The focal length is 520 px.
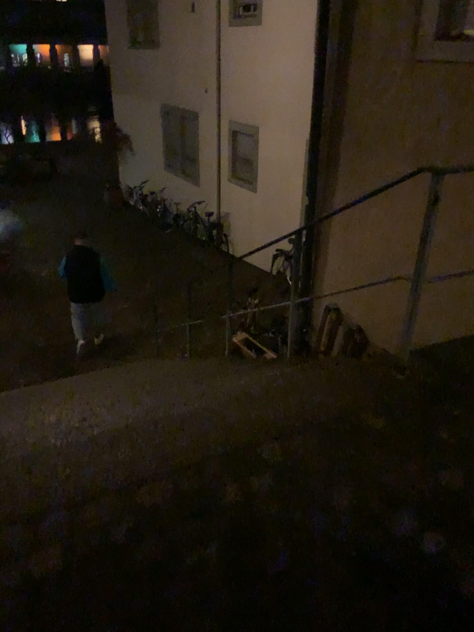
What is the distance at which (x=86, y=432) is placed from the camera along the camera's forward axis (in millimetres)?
1946

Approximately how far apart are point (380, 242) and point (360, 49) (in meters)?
1.52

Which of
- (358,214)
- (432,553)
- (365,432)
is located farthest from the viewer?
(358,214)

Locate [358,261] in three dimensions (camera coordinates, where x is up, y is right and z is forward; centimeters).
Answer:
(42, 109, 465)

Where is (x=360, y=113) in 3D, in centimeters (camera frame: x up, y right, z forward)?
(158, 101, 422)

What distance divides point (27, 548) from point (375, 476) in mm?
1092

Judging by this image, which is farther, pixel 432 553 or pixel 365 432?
pixel 365 432

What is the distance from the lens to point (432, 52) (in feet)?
11.6

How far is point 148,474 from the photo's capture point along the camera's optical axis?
1737 millimetres

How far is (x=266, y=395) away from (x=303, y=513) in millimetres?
735

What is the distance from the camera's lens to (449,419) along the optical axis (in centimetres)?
200

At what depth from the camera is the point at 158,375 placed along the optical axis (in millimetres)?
3701

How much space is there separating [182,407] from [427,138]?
2.72m

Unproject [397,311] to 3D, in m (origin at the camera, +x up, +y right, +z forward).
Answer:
(-0.02, 1.32, 4.27)

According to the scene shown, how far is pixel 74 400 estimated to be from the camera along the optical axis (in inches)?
144

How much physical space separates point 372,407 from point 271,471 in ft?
1.86

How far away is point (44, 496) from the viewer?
1.64 meters

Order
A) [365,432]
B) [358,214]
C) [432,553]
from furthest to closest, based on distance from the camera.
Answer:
[358,214] > [365,432] > [432,553]

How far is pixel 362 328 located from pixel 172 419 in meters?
3.11

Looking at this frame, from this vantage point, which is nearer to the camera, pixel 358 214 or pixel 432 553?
pixel 432 553

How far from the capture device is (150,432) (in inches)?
75.5

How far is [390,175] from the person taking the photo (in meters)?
4.05
